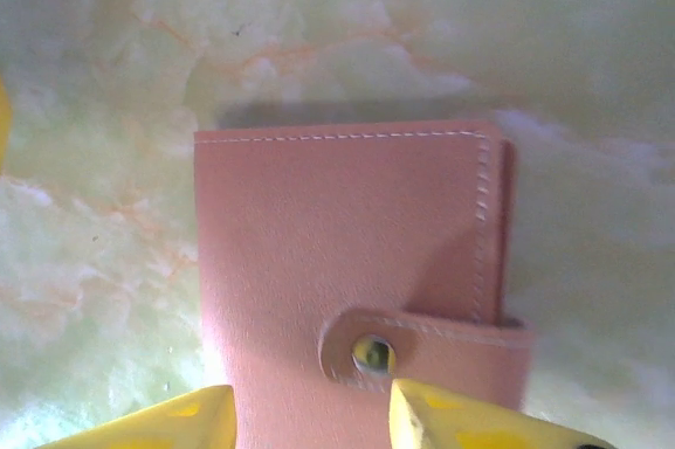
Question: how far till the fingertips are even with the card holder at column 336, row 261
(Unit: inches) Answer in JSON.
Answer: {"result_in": 1.1}

